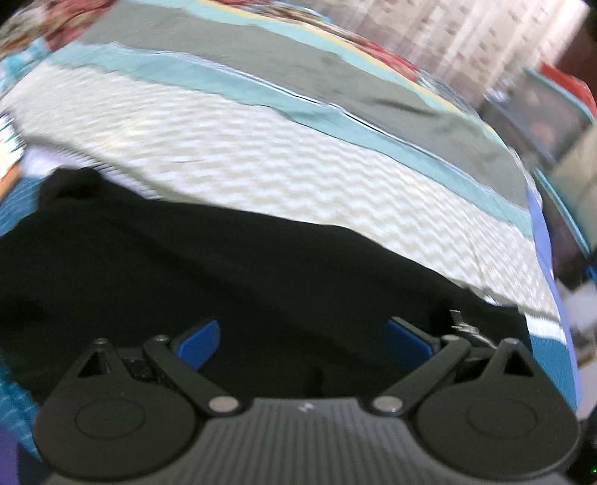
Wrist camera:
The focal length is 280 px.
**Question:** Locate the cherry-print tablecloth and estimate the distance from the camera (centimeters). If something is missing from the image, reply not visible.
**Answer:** not visible

